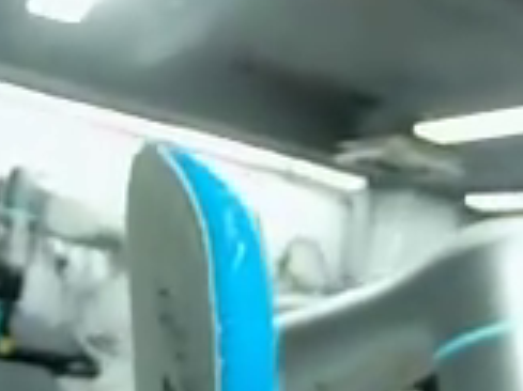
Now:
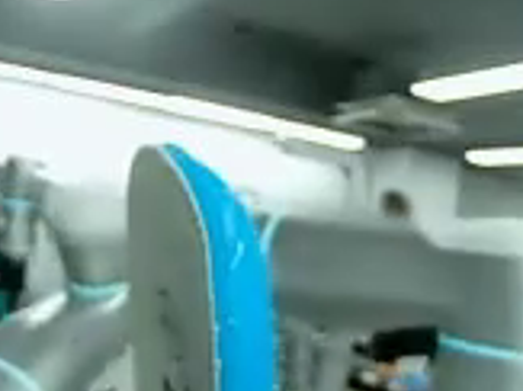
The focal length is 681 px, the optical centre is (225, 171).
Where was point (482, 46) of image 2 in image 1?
[488, 89]
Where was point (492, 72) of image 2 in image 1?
[496, 114]
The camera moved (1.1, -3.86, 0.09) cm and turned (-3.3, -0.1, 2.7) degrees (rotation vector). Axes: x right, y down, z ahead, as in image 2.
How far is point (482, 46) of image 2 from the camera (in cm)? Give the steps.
Match in image 1: (488, 89)
Lens distortion: too large to triangulate
Depth ≈ 440.7 cm
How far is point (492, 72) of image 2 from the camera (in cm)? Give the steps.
Match in image 1: (496, 114)
Lens distortion: too large to triangulate
Depth ≈ 397.6 cm
